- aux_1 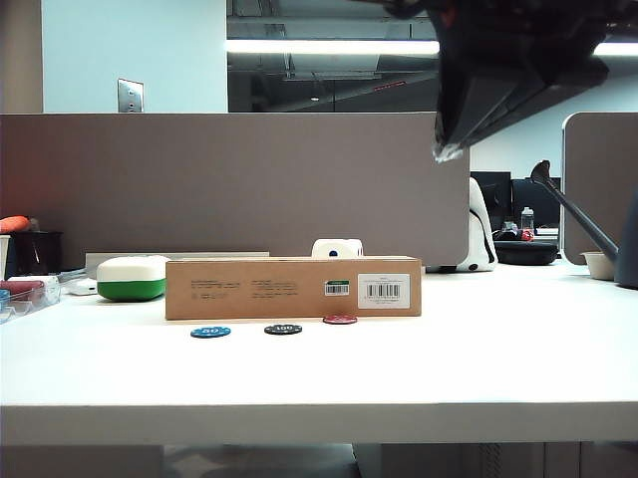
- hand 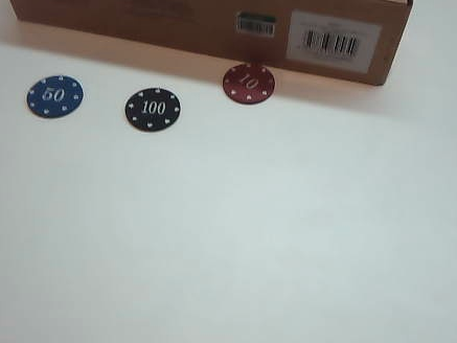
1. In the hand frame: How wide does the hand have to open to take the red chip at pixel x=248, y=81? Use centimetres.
3.8cm
